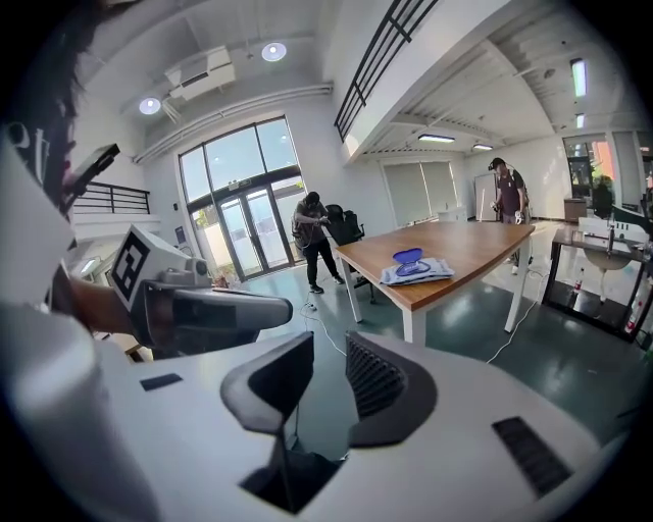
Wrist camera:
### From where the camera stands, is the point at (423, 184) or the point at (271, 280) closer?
The point at (271, 280)

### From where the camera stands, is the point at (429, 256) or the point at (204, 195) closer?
The point at (429, 256)

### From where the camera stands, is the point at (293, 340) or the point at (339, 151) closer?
The point at (293, 340)

